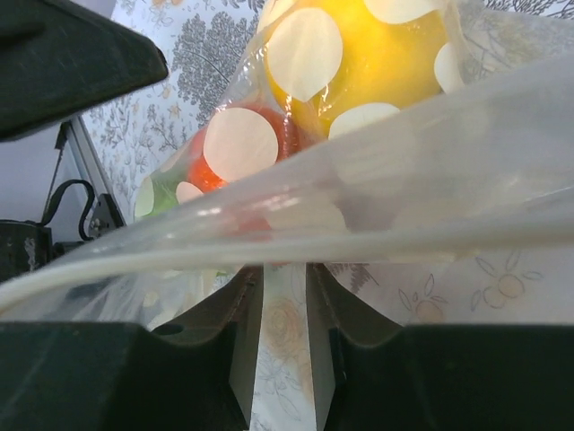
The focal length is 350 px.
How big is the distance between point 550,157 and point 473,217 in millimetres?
35

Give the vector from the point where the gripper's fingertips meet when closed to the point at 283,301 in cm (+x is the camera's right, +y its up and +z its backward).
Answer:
(-0.1, -3.3, -7.7)

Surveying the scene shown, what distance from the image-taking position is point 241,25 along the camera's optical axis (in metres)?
0.27

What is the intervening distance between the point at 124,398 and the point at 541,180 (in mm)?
157

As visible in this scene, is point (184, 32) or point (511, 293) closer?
point (511, 293)

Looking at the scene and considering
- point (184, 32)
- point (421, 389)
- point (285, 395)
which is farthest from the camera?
point (184, 32)

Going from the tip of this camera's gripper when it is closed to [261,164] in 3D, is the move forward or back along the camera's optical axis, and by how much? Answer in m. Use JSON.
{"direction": "back", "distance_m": 0.020}

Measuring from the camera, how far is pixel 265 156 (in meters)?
0.13

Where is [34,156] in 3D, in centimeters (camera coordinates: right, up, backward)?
(-41.6, 10.3, -57.4)

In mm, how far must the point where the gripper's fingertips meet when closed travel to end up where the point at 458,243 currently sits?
77

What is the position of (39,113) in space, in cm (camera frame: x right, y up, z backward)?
(-8.0, 3.4, -11.3)

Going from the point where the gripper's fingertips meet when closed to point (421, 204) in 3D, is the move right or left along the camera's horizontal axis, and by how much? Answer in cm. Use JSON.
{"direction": "right", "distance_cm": 6.2}

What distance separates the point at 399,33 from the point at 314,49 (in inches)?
1.11

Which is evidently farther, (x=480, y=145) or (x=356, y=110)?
(x=480, y=145)

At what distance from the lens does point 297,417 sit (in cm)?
21.4

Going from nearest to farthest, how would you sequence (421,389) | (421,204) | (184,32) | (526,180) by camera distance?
(421,389), (526,180), (421,204), (184,32)

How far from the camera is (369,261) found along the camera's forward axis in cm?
18.2

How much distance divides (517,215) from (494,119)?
0.133ft

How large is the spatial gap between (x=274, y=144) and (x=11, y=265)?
292mm

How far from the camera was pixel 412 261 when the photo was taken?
0.555 feet

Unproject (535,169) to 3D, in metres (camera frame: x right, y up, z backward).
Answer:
(0.097, 0.020, -0.137)

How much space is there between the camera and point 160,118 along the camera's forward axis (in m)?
0.35

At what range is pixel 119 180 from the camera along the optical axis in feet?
1.35

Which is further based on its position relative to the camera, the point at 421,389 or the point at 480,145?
the point at 480,145

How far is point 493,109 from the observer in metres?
0.15

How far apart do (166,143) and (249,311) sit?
27.9cm

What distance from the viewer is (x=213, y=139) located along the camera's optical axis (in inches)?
5.16
